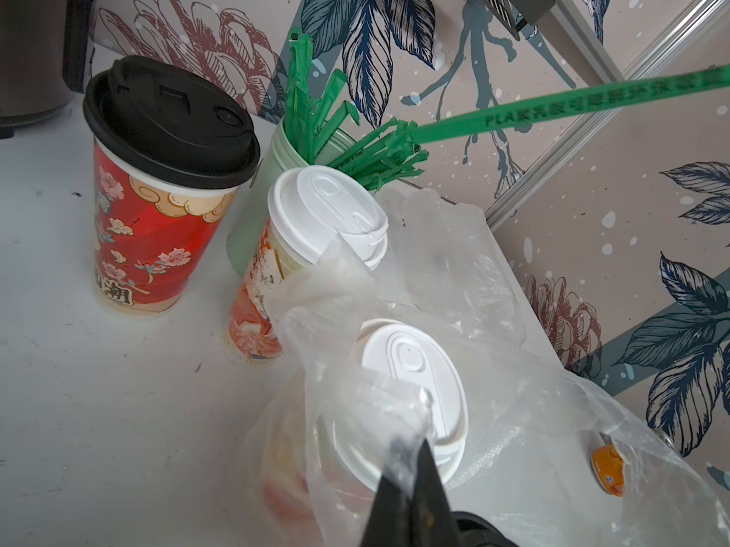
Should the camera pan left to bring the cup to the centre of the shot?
Yes.

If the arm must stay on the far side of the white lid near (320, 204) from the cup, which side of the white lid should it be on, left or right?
Right.

